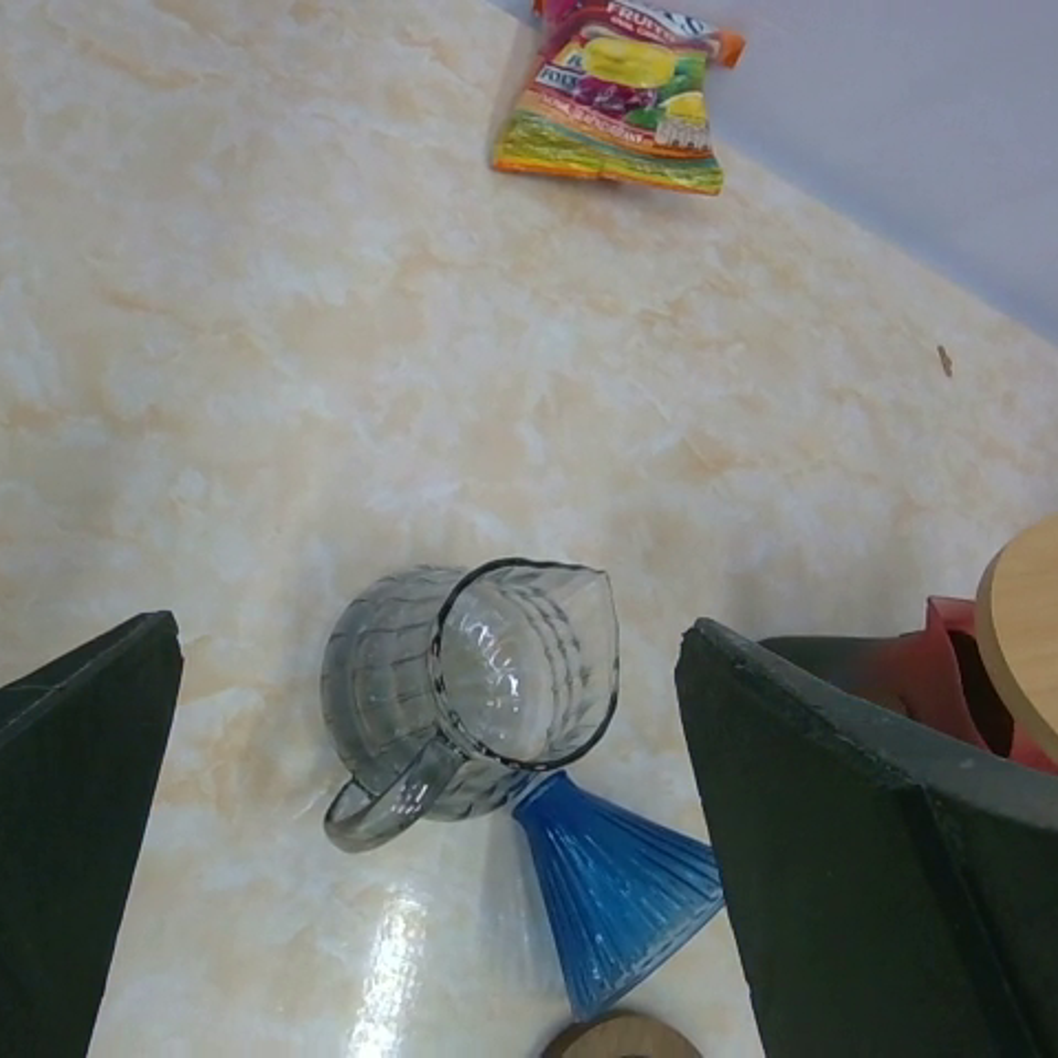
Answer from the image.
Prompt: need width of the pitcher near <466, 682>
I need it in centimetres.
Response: 11.7 cm

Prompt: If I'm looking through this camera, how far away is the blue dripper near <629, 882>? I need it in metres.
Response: 0.352 m

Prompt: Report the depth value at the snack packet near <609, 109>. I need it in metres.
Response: 0.487 m

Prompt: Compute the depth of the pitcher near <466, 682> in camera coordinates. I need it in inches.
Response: 15.0 in

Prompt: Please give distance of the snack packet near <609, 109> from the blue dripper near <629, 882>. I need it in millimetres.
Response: 408 mm

